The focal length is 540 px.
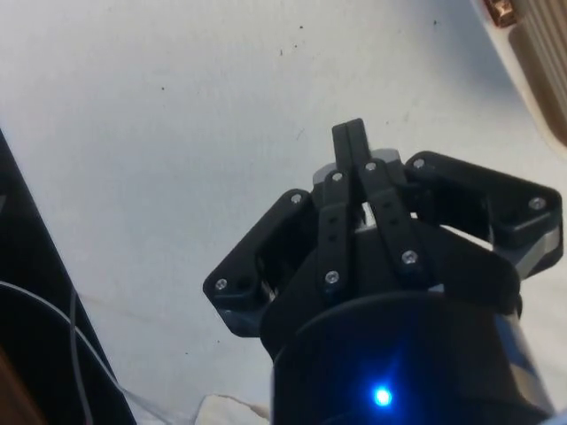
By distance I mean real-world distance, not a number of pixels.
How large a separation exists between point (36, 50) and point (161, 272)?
0.29 m

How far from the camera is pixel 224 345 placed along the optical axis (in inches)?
29.67

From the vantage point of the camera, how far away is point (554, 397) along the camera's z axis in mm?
748

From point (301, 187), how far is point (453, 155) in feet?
0.50

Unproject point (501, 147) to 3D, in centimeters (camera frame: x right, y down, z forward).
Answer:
(20.3, -7.0, 51.0)

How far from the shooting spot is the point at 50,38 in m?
0.49

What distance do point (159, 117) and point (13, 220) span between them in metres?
0.26

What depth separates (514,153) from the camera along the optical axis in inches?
20.19

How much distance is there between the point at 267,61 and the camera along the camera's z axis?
1.568 ft

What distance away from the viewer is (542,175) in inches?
20.72

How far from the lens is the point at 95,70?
19.73 inches

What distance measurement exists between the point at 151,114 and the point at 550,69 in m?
0.35

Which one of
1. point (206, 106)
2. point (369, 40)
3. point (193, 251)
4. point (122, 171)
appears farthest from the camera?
point (193, 251)

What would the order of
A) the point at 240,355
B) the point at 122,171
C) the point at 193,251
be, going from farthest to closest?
the point at 240,355 > the point at 193,251 > the point at 122,171

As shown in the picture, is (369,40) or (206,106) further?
(206,106)

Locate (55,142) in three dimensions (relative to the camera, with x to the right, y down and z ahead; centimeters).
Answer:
(-23.6, -8.2, 55.8)

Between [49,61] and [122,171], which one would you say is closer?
[49,61]

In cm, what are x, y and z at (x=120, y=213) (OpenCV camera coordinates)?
(-18.7, -0.9, 61.2)

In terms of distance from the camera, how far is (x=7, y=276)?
78.6cm

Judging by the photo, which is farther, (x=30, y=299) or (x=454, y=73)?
(x=30, y=299)

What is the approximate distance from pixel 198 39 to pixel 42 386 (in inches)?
30.56

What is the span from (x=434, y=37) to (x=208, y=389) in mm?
607

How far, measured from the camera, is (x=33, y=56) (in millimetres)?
498
